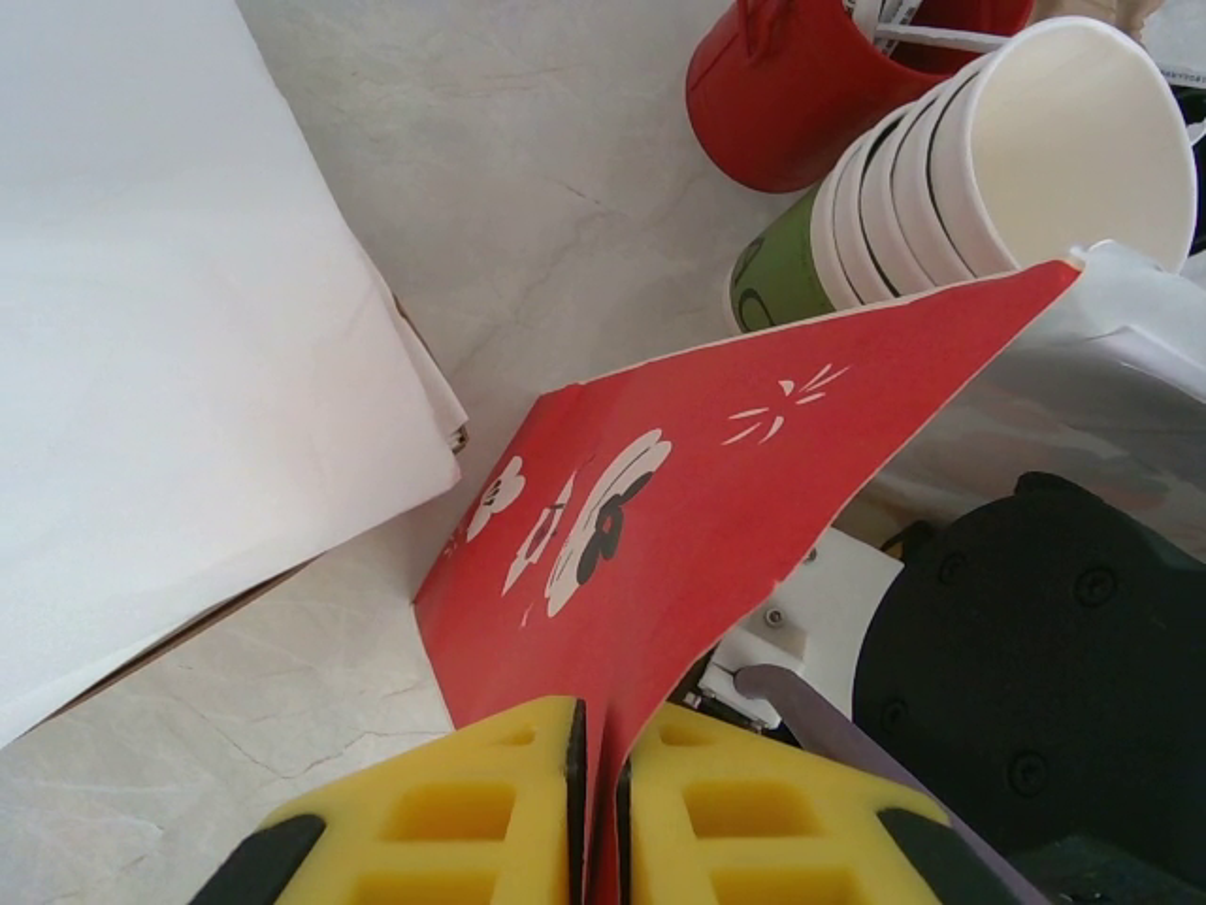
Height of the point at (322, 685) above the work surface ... 0.0 in.
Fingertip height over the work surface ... 9.4 in.
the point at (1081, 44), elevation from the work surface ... 6.6 in.
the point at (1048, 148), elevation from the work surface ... 5.6 in.
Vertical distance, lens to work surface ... 12.9 in.
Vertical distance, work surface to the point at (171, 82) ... 2.5 in.
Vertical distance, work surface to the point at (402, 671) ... 0.0 in.
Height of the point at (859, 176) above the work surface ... 4.9 in.
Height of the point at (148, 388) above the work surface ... 2.5 in.
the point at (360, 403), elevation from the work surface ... 2.5 in.
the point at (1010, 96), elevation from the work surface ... 5.8 in.
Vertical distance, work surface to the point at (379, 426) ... 2.5 in.
